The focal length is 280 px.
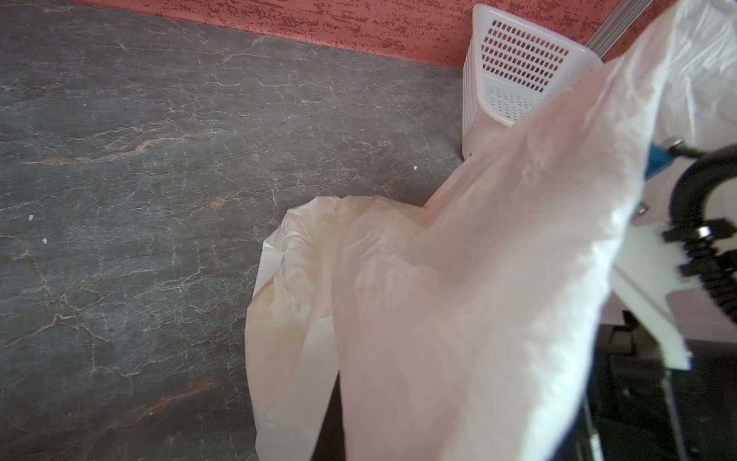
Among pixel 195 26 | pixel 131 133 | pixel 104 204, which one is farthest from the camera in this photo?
pixel 195 26

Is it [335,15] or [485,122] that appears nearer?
[485,122]

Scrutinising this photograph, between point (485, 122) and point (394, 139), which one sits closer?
point (485, 122)

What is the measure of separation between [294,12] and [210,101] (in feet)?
0.816

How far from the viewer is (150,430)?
7.98 inches

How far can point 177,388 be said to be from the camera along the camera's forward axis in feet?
0.718

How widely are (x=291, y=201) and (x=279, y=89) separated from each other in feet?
0.658

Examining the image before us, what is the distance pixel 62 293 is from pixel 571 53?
833 millimetres

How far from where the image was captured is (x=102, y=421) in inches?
7.76

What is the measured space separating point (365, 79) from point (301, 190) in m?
0.272

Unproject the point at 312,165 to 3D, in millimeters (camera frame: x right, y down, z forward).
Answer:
(-75, -81, 369)

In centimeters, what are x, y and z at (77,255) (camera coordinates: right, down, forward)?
(-26.4, 2.1, 24.0)

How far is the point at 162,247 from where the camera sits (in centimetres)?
26.5

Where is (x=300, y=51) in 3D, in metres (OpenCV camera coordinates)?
(-0.123, -0.300, 0.488)

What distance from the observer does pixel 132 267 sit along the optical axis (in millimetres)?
249

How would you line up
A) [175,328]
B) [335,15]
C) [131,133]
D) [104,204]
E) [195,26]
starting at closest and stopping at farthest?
[175,328]
[104,204]
[131,133]
[195,26]
[335,15]

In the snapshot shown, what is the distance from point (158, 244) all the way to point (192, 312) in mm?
76

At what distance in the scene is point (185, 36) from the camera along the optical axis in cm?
42.3

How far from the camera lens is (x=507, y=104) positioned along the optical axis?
580mm

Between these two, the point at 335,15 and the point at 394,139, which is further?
the point at 335,15

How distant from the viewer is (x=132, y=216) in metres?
0.271

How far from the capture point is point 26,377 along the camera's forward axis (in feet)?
0.640

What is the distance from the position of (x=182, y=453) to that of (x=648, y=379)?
0.272 meters
